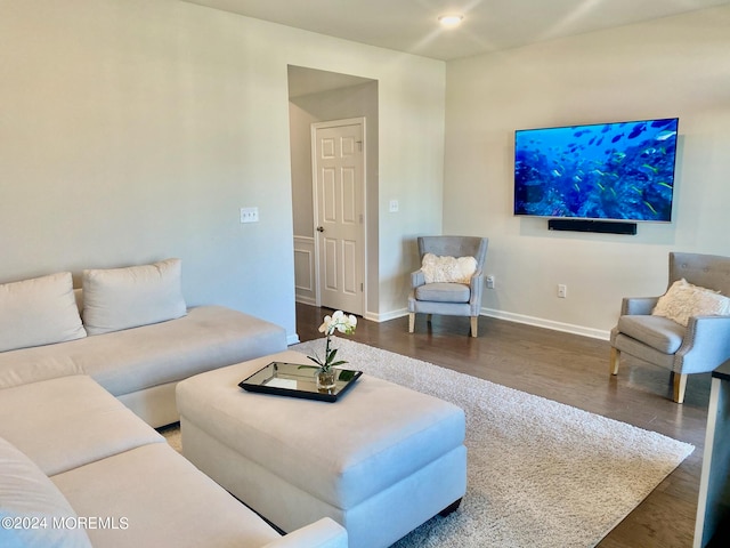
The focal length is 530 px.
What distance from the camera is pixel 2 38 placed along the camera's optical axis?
2.97 m

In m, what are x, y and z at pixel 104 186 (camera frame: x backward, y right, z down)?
(-3.44, -1.71, -0.57)

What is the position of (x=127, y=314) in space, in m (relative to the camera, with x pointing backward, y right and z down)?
(-3.23, -1.46, 0.25)

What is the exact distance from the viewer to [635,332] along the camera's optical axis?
356 cm

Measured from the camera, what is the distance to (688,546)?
201cm

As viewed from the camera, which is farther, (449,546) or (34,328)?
(34,328)

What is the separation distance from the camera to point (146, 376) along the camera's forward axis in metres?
2.82

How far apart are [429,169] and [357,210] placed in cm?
91

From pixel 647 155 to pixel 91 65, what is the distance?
4022 millimetres

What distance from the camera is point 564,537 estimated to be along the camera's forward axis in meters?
2.07

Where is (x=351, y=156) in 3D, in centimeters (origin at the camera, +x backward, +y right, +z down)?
(-541, -13, -120)

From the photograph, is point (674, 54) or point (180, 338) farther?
point (674, 54)

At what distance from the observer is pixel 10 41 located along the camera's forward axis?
9.84ft

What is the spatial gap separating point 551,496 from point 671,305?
6.52 feet

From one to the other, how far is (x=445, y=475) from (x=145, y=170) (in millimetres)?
2809

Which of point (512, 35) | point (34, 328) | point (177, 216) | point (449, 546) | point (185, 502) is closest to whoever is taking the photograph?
point (185, 502)

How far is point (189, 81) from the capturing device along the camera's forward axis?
12.3 feet

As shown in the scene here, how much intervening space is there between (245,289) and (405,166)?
2.16 metres

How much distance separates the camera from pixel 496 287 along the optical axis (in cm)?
546

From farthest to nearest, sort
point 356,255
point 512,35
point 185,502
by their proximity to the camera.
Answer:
point 356,255 > point 512,35 > point 185,502

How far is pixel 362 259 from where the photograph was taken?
5.48 meters

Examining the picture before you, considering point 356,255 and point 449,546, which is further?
point 356,255

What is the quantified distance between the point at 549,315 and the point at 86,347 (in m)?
3.96
